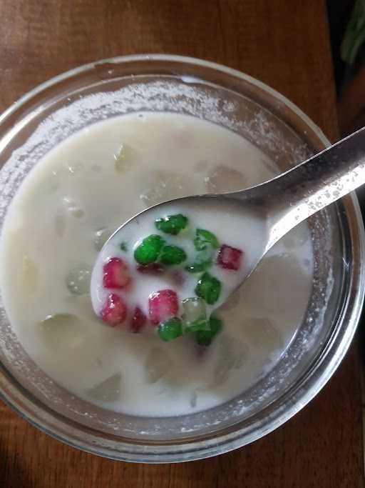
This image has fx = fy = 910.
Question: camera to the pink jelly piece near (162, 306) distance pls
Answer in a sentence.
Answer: From the lens, the pink jelly piece near (162, 306) is about 31.9 centimetres away.

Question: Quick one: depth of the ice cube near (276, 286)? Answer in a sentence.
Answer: The range from the camera to the ice cube near (276, 286) is 34.9 centimetres.

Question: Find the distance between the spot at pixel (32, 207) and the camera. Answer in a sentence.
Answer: The spot at pixel (32, 207) lies at roughly 35.2 centimetres from the camera.

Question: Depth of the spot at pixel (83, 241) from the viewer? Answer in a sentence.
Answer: The camera sees the spot at pixel (83, 241) at a depth of 34.6 centimetres.

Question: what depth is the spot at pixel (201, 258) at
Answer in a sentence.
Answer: Judging by eye, the spot at pixel (201, 258) is 32.4 centimetres from the camera.

